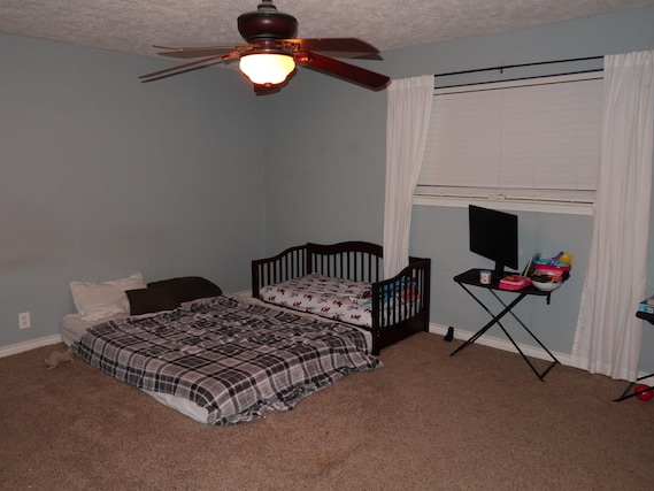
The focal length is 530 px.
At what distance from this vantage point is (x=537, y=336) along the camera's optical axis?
400 centimetres

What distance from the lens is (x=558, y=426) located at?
3.00 metres

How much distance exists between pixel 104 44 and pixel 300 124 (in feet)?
6.37

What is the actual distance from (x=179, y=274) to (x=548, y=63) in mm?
3609

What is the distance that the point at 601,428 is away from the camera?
117 inches

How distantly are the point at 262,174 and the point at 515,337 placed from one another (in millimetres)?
3046

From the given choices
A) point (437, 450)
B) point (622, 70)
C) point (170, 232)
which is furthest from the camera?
point (170, 232)

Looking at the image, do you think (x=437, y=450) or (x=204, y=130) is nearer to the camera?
(x=437, y=450)

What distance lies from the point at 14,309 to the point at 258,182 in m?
2.63

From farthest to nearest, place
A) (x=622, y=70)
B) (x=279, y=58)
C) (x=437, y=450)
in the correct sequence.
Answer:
(x=622, y=70) → (x=437, y=450) → (x=279, y=58)

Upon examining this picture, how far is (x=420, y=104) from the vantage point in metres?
4.29

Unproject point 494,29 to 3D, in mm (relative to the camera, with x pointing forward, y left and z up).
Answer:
(3795, -1197, 1543)

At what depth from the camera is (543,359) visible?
3.96 meters

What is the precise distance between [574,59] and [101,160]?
3.69m

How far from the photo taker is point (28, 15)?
3.32 meters

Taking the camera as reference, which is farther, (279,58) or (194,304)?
(194,304)

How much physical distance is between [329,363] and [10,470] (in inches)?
73.6

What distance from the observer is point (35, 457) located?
2621 millimetres

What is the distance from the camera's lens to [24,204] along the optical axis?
13.0 feet

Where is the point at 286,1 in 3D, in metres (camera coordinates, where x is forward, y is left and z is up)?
(3.04, 0.23, 1.41)

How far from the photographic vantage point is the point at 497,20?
11.7ft

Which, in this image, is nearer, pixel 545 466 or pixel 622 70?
pixel 545 466

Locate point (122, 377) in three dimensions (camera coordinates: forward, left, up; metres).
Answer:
(3.40, 1.34, -0.86)
